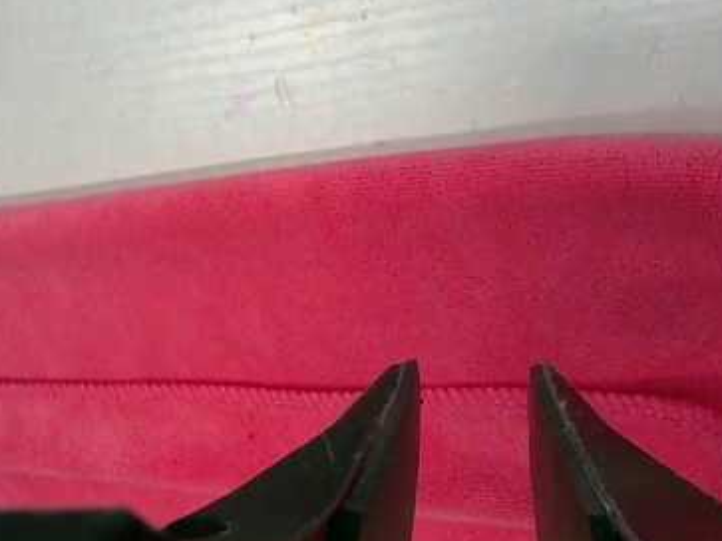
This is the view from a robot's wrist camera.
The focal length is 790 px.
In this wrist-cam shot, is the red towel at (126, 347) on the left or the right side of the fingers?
From what I can see, left.
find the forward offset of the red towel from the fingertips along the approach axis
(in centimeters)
7.0 cm from the fingertips.
